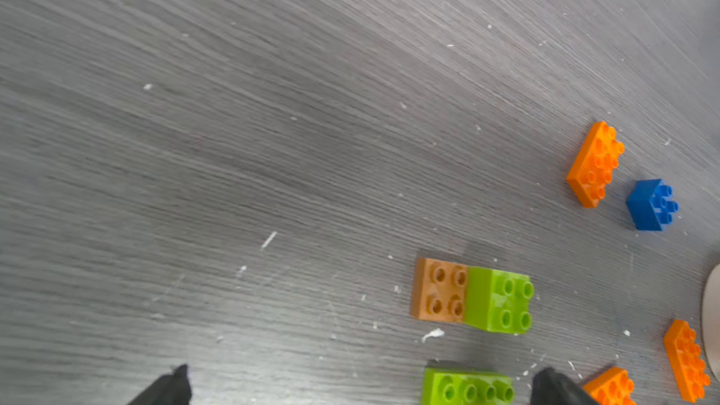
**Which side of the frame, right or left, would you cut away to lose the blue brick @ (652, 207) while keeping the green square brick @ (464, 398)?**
Right.

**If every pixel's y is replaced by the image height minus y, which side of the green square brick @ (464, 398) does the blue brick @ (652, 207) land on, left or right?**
Right.

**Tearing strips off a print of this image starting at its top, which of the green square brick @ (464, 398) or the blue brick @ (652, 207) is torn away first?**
The blue brick.

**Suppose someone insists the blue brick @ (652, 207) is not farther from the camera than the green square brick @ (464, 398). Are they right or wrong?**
Wrong.

